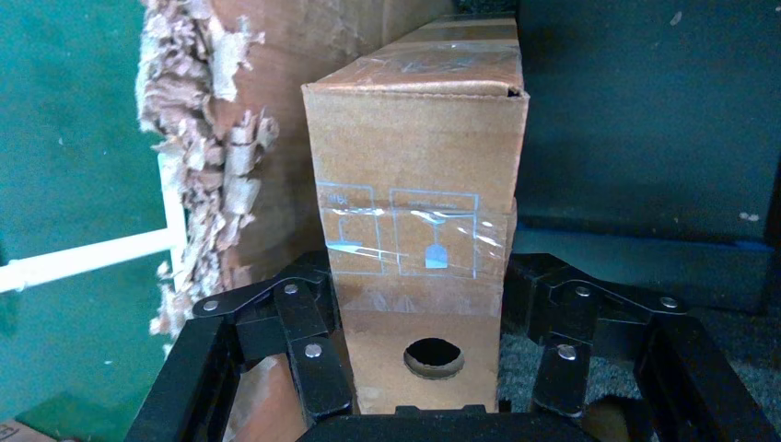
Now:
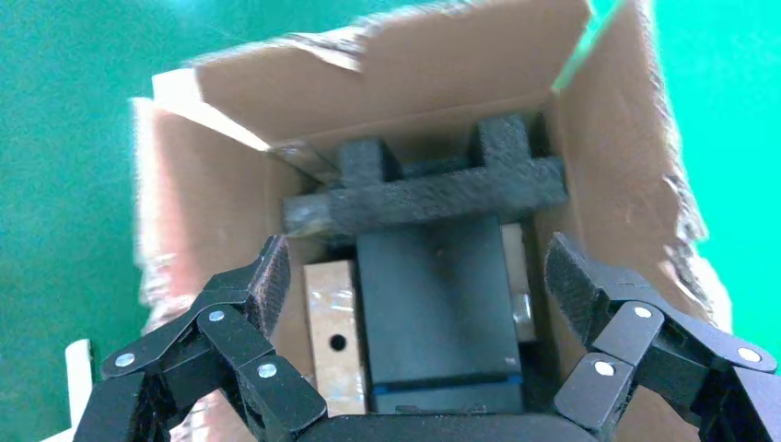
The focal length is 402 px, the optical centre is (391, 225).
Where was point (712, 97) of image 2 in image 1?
out of view
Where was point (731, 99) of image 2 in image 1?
out of view
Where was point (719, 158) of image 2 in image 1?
out of view
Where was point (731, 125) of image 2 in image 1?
out of view
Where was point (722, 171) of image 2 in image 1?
out of view
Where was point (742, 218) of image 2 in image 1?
out of view
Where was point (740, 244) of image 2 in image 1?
out of view
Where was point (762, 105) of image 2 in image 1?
out of view
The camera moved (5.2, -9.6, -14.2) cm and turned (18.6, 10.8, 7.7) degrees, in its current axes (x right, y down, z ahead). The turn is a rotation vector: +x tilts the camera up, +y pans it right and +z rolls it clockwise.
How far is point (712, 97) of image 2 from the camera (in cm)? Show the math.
In image 1: out of view, so can't triangulate
Depth ≈ 35.2 cm
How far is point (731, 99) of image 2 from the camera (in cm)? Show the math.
In image 1: out of view, so can't triangulate
Depth ≈ 34.9 cm
